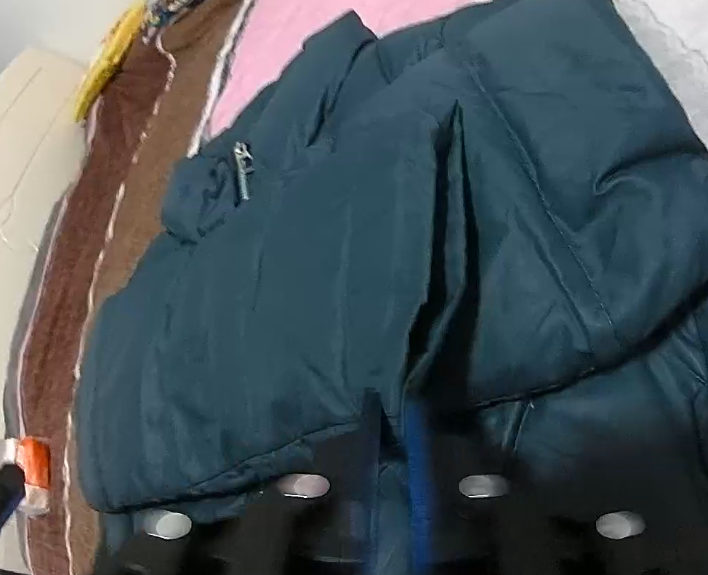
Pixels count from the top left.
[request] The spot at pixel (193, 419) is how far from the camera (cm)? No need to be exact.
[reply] Estimated at 19 centimetres.
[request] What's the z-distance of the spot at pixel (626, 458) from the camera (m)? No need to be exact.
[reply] The spot at pixel (626, 458) sits about 0.10 metres away.
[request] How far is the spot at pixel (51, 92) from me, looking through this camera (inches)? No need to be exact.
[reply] Close to 45 inches.
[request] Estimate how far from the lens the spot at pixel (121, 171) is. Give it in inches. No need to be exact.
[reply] Close to 30 inches.
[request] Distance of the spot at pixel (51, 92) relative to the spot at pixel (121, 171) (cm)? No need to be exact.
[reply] It's about 80 centimetres.
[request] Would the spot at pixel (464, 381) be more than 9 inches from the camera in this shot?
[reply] Nope.
